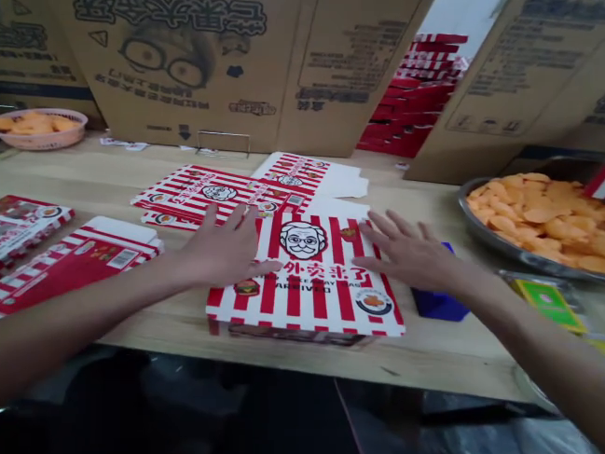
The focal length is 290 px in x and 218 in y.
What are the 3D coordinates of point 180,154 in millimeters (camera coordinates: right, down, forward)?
(-338, -270, 749)

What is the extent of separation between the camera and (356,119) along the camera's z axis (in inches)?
28.56

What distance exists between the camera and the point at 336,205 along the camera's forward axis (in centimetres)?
66.6

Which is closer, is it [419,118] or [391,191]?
[391,191]

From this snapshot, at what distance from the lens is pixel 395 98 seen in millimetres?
788

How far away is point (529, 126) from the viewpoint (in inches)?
27.35

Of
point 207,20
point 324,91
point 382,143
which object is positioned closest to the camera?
point 207,20

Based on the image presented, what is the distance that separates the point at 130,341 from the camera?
383 millimetres

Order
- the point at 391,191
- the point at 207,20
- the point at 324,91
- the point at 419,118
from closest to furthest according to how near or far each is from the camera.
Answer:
the point at 207,20 < the point at 324,91 < the point at 391,191 < the point at 419,118

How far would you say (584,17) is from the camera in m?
0.515

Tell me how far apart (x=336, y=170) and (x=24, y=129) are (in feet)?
2.641

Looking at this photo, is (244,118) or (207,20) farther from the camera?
(244,118)

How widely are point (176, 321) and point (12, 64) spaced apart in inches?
35.27

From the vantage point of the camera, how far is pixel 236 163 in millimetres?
745

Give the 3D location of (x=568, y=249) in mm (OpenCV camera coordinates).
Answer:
(479, 44, 618)

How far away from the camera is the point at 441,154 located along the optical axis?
739mm

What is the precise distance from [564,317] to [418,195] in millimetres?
372

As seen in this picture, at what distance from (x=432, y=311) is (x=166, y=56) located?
31.22 inches

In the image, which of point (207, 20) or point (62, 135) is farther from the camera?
point (62, 135)

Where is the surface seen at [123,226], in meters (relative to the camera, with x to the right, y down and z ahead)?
(-0.310, -0.002, 0.476)

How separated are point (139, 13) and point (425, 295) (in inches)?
31.86

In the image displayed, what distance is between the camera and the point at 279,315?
1.063 ft

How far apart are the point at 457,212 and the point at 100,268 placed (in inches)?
28.75
